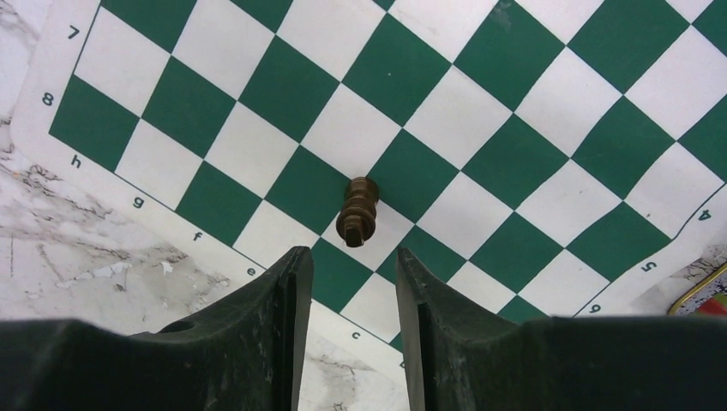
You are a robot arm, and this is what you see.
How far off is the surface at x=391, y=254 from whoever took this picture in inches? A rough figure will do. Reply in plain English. 8 inches or so.
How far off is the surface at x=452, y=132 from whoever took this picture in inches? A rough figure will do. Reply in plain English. 7 inches or so.
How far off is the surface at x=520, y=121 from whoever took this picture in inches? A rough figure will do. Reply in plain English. 7 inches or so.
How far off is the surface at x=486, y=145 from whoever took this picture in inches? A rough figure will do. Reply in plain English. 7 inches or so.
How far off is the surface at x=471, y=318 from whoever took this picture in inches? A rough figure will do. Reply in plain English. 3 inches or so.
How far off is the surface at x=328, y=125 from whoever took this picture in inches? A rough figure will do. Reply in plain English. 7 inches or so.
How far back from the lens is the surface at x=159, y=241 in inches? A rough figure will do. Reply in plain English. Approximately 9 inches.
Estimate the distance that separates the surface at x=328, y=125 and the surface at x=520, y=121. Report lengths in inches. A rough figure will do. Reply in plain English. About 4 inches.
